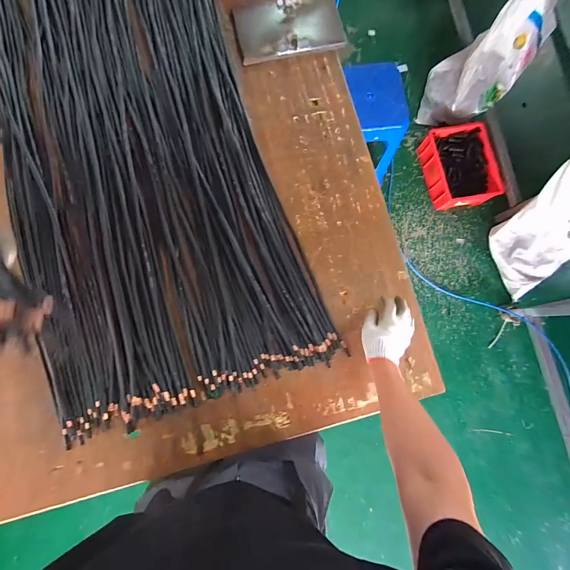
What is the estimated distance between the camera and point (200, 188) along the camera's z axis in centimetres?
73.0

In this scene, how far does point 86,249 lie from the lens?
0.708 m

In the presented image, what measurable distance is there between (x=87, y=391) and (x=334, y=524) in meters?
1.273

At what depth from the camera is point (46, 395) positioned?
2.143 feet

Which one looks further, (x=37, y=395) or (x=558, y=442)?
(x=558, y=442)

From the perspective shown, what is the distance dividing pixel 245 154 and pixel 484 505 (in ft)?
6.577

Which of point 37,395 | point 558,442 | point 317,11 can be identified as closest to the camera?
point 37,395

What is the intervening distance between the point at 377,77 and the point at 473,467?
6.298 feet

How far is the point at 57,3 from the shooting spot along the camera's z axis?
2.564 ft

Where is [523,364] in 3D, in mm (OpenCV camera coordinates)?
(1199, 397, 1437)

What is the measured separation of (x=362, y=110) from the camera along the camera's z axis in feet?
3.880

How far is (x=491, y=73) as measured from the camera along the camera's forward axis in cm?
136.5

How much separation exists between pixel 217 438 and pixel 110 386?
0.279 metres

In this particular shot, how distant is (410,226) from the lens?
1561mm

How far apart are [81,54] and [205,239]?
61.6 cm

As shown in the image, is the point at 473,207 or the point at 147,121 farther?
the point at 473,207

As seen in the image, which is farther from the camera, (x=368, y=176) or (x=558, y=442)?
(x=558, y=442)

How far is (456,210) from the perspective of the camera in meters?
1.514

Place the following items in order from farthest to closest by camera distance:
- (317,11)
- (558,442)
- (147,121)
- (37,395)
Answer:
(558,442) > (317,11) > (147,121) > (37,395)

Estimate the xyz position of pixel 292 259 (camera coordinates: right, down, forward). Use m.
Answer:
(0.019, -0.064, 0.726)

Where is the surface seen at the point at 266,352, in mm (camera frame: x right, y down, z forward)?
(-45, 163, 693)

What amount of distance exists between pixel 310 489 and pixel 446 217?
57.81 inches

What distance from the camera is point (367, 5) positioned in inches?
73.76
